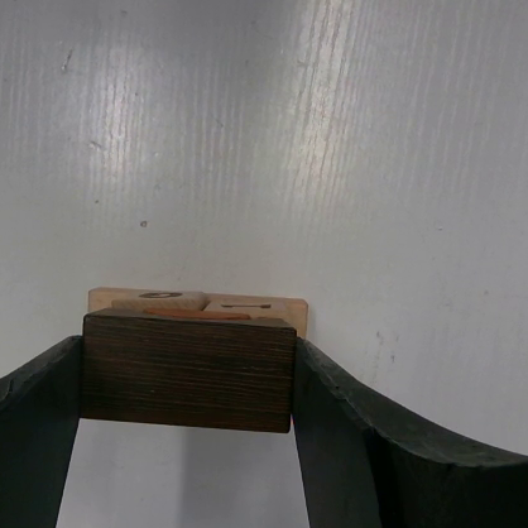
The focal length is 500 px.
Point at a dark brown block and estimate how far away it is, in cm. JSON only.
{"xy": [153, 369], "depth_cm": 13.7}
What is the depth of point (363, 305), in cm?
20.5
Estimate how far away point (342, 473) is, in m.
0.090
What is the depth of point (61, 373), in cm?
12.5
